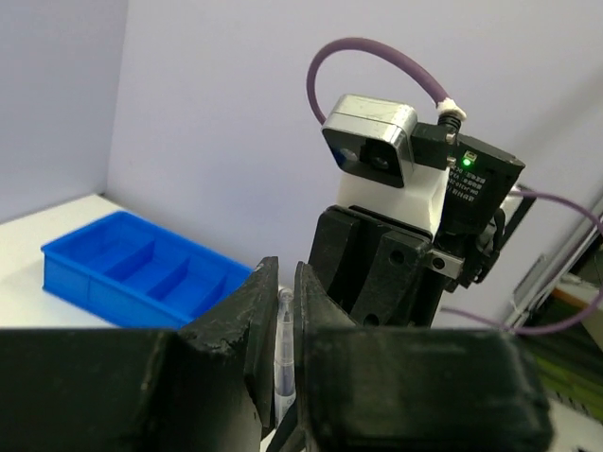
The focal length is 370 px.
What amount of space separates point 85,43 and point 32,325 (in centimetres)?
53.8

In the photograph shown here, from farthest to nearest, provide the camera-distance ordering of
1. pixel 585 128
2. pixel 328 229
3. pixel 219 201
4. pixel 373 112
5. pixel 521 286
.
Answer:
1. pixel 219 201
2. pixel 521 286
3. pixel 585 128
4. pixel 328 229
5. pixel 373 112

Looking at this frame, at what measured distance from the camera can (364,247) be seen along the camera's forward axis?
7.77 inches

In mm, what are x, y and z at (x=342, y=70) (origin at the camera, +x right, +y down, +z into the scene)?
(77, -295, 705)

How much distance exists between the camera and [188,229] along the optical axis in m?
0.931

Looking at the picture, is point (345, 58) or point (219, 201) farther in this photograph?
point (219, 201)

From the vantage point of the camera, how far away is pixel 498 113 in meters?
0.656

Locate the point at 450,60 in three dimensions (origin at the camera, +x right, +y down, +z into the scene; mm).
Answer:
(261, -291, 651)

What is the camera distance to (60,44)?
2.215 feet

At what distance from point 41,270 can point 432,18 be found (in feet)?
2.659

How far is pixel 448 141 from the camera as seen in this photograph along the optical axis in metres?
0.166

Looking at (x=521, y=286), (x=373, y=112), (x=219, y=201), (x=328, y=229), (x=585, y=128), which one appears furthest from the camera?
(x=219, y=201)

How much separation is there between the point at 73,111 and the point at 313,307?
2.834 feet

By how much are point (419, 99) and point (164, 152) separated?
22.82 inches

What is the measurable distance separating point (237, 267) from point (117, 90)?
1.680 ft

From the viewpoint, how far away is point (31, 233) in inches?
28.36

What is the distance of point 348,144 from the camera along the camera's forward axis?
0.180 metres

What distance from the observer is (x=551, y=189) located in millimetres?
674

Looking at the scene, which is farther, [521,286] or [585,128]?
[521,286]

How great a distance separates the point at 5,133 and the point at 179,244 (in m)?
0.357

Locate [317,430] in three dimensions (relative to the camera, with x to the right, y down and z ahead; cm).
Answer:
(0.1, 1.6, 2.9)

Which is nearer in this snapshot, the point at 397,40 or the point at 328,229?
the point at 328,229

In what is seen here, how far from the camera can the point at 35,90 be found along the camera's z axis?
0.671 metres
